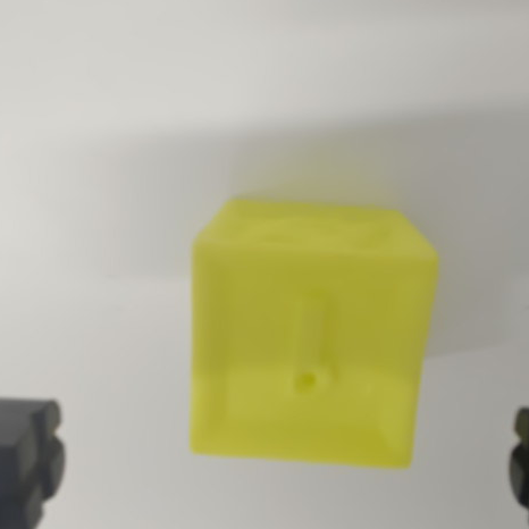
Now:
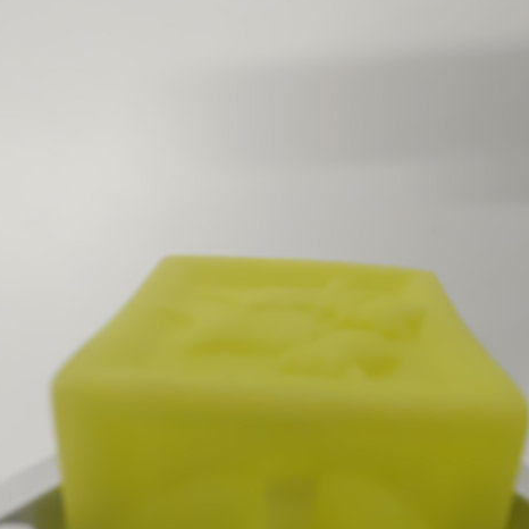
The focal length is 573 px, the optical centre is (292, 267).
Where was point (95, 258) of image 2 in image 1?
out of view
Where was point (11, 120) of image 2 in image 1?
out of view
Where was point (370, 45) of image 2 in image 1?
[436, 11]
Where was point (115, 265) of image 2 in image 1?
[19, 359]
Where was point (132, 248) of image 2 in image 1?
[45, 334]
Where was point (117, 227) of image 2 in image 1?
[21, 302]
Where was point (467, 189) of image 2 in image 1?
out of view
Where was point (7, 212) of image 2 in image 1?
out of view
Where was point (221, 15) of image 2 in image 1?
out of view
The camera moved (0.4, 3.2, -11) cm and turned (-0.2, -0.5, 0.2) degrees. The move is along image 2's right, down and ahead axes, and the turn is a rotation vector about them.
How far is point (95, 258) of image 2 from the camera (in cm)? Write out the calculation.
Match in image 1: out of view, so can't triangulate
Estimated depth ≈ 30.4 cm
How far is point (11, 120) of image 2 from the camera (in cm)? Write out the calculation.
Match in image 1: out of view, so can't triangulate
Estimated depth ≈ 28.3 cm
